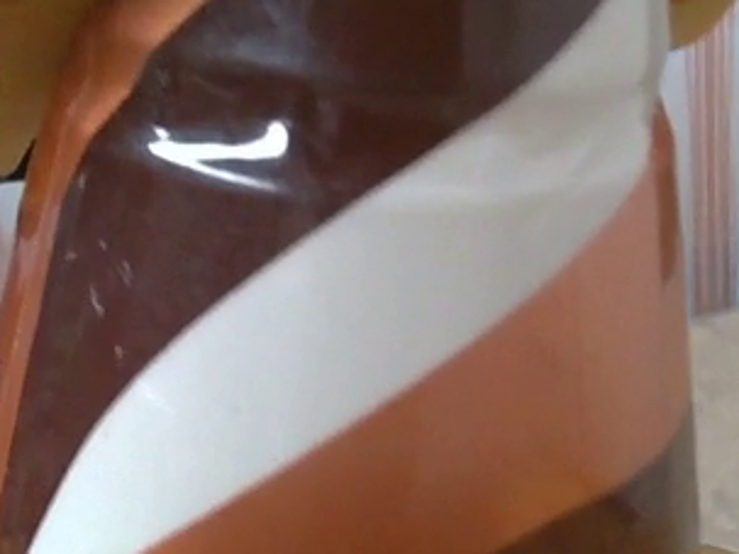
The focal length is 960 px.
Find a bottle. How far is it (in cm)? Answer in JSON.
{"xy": [325, 528], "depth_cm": 5.0}
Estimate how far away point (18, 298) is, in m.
0.058
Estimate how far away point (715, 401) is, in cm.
61.7
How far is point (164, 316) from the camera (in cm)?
5.0
